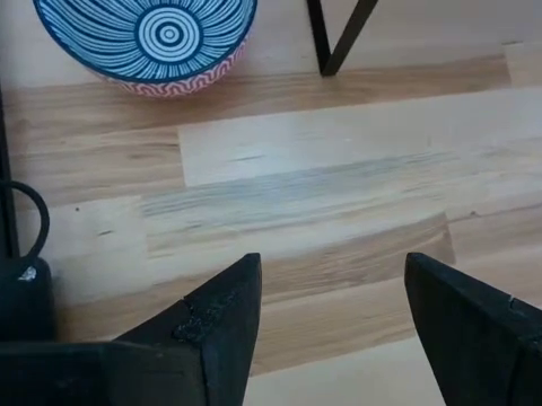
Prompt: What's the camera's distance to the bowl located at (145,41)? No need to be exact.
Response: 0.26m

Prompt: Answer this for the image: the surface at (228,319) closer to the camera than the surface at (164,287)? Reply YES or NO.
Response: YES

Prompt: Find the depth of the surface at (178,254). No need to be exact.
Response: 0.25m

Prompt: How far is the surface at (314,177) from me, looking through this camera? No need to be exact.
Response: 0.27m

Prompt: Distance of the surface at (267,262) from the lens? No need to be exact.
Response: 0.26m

